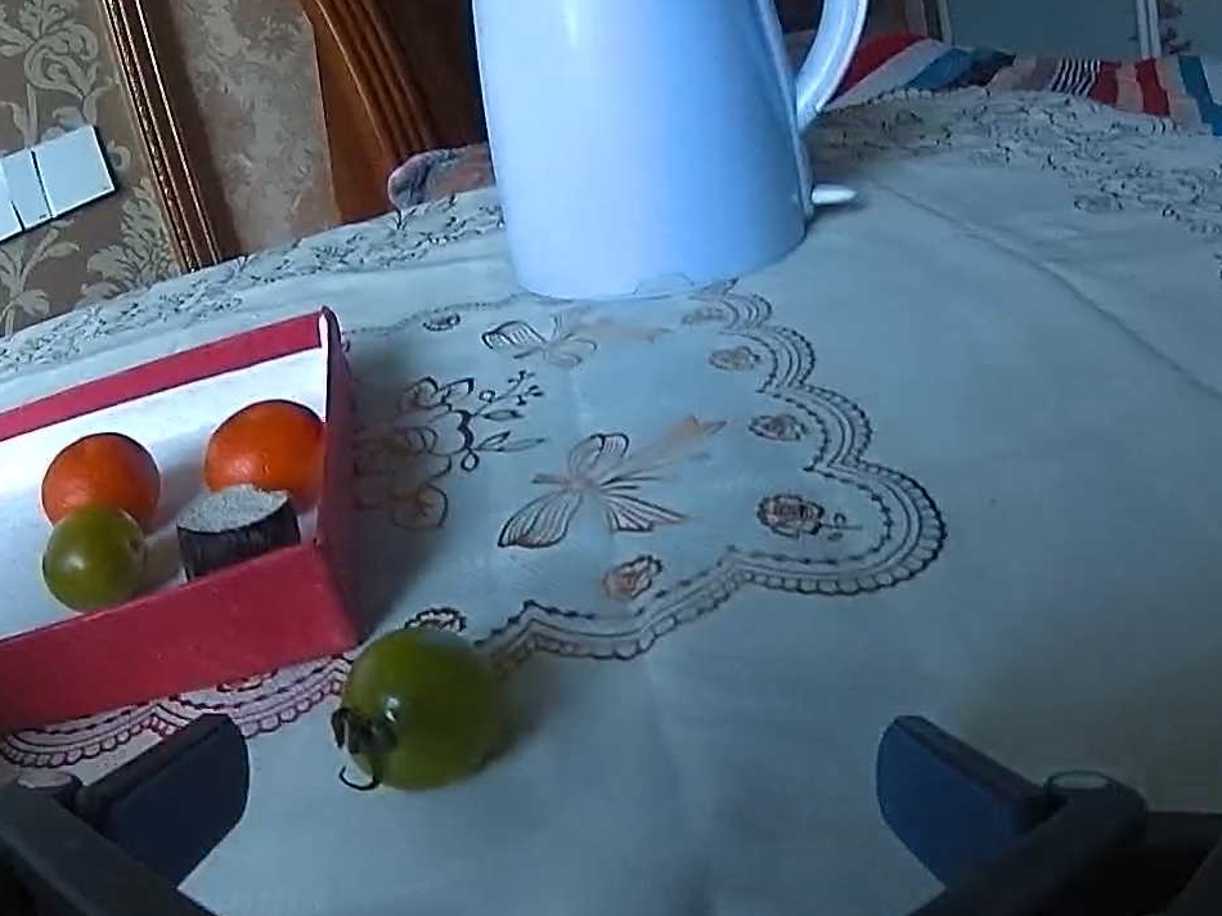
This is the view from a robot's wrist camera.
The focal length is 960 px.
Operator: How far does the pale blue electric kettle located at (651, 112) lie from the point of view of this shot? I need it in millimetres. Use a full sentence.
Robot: The camera is separated from the pale blue electric kettle located at (651, 112) by 393 mm.
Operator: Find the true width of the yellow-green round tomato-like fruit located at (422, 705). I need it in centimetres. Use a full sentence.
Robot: The yellow-green round tomato-like fruit located at (422, 705) is roughly 3.3 cm across.
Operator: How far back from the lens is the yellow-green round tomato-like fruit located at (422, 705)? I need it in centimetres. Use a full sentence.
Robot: The camera is separated from the yellow-green round tomato-like fruit located at (422, 705) by 18.1 cm.
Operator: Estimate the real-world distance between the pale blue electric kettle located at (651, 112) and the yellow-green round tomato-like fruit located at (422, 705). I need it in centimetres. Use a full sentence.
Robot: The estimated distance from the yellow-green round tomato-like fruit located at (422, 705) to the pale blue electric kettle located at (651, 112) is 30.2 cm.
